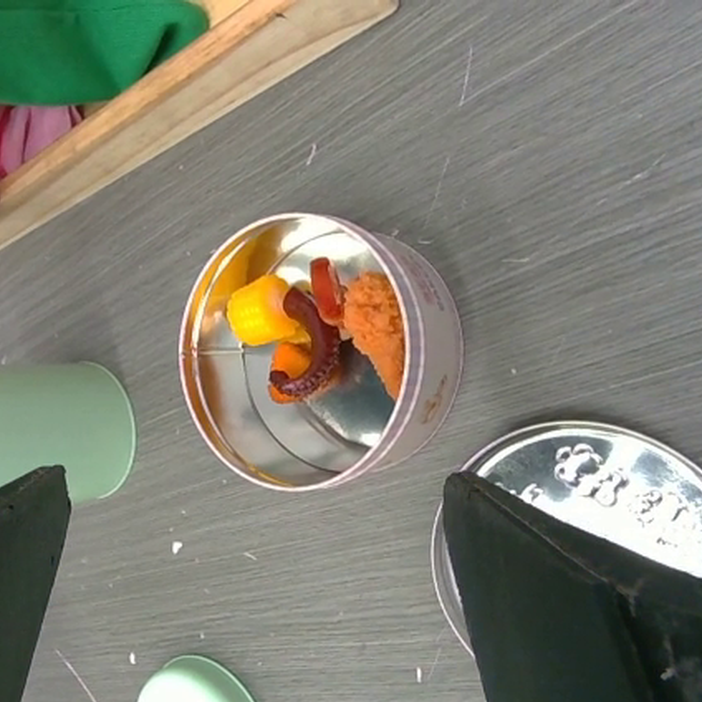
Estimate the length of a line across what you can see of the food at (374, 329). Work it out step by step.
Real span ≈ 6.2 cm
Opposite edges: (361, 276), (391, 396)
Apparent span = √((391 − 361)² + (396 − 276)²) = 124 px
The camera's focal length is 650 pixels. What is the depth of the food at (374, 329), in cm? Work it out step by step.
Depth = focal length × real span / apparent span = 650 × 6.2 / 124 = 32.5 cm
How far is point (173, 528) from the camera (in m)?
0.460
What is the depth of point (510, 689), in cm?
11.0
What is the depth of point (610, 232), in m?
0.287
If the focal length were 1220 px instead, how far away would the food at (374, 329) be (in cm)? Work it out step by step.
Depth = focal length × real span / apparent span = 1220 × 6.2 / 124 = 61.0 cm
